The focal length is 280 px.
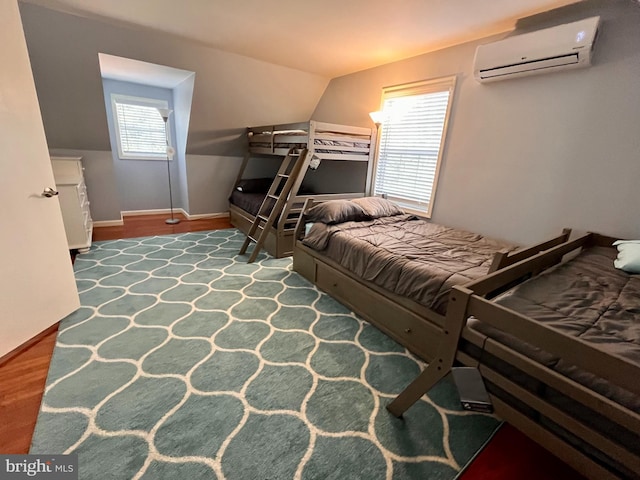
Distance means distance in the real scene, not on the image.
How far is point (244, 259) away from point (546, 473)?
3.05 m

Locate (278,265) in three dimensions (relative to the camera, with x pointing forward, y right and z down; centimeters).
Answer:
(336, -49, 30)

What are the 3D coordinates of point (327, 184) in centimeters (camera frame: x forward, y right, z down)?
(480, 13, -94)

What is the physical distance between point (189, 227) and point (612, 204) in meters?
5.00

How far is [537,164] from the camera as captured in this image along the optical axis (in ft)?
8.16

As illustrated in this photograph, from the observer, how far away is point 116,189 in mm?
4398

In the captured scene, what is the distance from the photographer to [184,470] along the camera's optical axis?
47.3 inches

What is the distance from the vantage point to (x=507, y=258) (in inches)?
63.0

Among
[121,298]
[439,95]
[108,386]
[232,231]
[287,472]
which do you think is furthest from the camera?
[232,231]

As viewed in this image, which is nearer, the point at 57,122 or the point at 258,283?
the point at 258,283

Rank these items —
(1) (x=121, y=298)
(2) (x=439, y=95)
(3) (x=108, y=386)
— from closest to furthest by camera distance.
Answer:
(3) (x=108, y=386) < (1) (x=121, y=298) < (2) (x=439, y=95)

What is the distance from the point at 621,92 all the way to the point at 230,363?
3302 millimetres

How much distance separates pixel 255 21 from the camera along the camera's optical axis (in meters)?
2.61

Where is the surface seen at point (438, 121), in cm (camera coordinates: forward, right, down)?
(318, 132, -132)

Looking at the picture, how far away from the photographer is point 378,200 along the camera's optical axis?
10.9 ft

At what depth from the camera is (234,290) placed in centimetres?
273

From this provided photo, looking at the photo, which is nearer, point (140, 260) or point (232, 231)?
point (140, 260)

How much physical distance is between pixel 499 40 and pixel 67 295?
416 cm

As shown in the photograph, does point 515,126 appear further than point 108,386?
Yes

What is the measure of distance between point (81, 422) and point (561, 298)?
2.48 meters

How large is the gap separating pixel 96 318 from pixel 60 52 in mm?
2844

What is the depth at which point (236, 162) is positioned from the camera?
17.0ft

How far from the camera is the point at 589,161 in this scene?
2.22 metres
